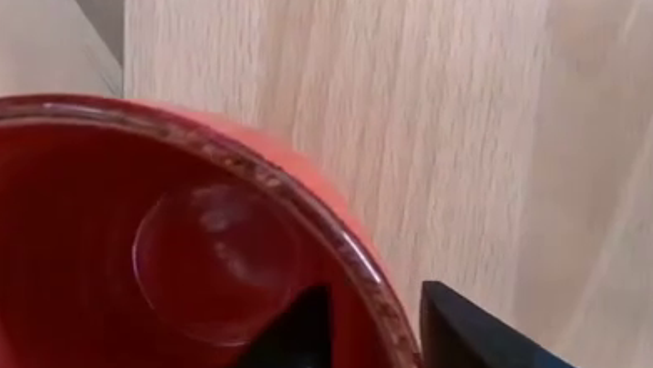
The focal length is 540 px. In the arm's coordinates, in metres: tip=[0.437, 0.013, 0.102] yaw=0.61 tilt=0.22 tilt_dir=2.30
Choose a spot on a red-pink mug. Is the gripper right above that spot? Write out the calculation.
Red-pink mug: pixel (7, 243)
Where the gripper would land: (380, 304)
Offset right in the image: about -0.075 m
Offset up in the image: about 0.012 m
Image right, in the arm's axes = (cos(yaw), sin(yaw)) = (cos(0.61), sin(0.61)) = (0.820, 0.573)
Image up, in the arm's axes = (-sin(yaw), cos(yaw)) = (-0.573, 0.820)
Move = offset right * image right + offset up * image up = -0.075 * (0.820, 0.573) + 0.012 * (-0.573, 0.820) = (-0.068, -0.033) m
New position = tip + move = (0.437, 0.013) + (-0.068, -0.033) = (0.369, -0.020) m
Distance to move = sqrt((-0.068)^2 + (-0.033)^2) = 0.076 m
Lined up (within 0.02 m)? 0.076 >= 0.02, so no
